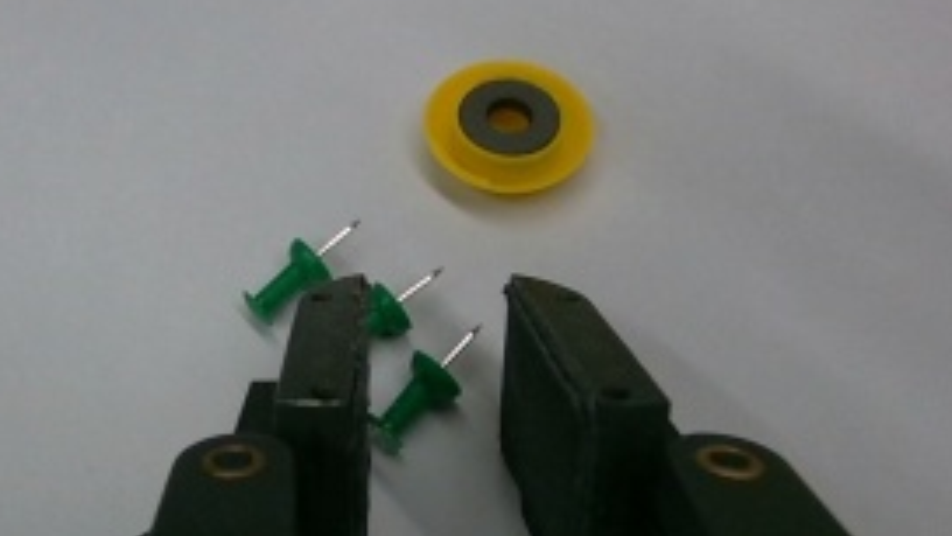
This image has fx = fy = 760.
4 centimeters wide hole, the yellow disc located at (512, 127) pass or not
Write 1 for yes and 0 for no.
Answer: 1
I'd like the distance from the camera to the green pushpin located at (309, 264).
Answer: 12.1 centimeters
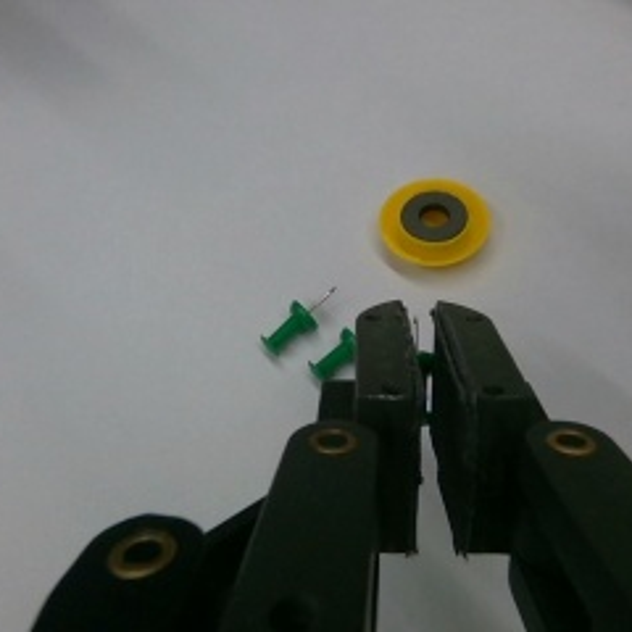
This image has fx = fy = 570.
I'd like the distance from the camera to the yellow disc located at (435, 222).
Answer: 15.2 centimeters
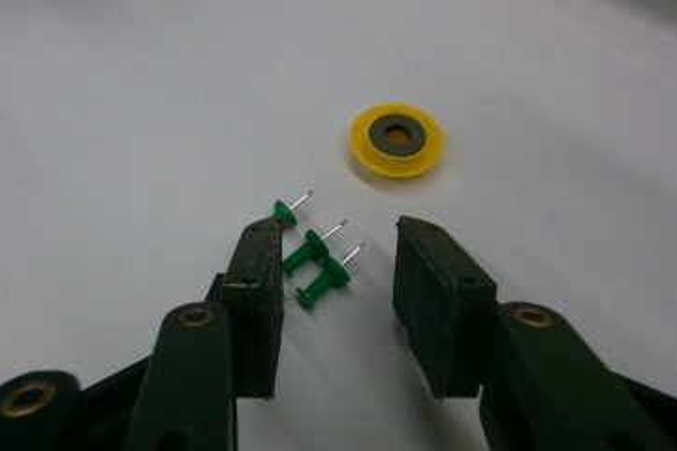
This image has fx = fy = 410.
I'd like the distance from the camera to the yellow disc located at (395, 134).
Answer: 13.0 centimeters
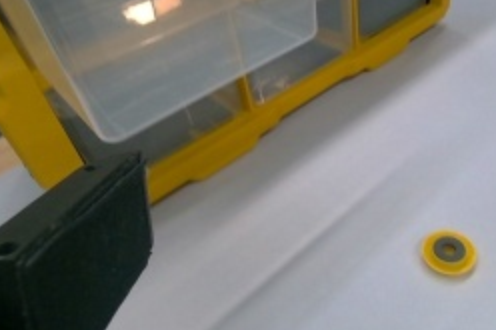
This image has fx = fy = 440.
I'd like the distance from the camera to the yellow disc located at (447, 247).
Answer: 24.7 centimeters
